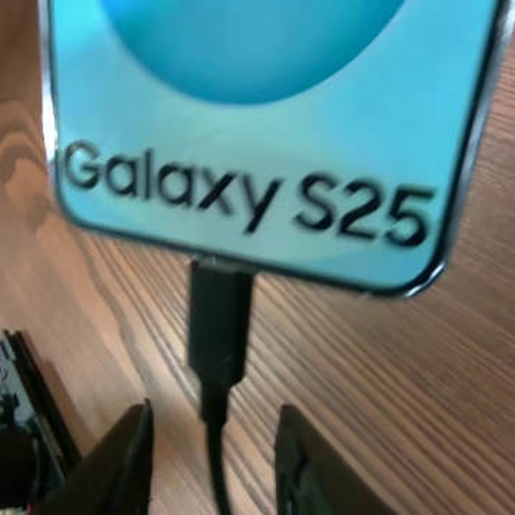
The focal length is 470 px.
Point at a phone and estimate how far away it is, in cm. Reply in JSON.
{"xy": [265, 122], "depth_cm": 6.8}
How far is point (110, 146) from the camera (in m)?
0.080
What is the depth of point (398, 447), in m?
0.226
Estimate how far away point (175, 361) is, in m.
0.335
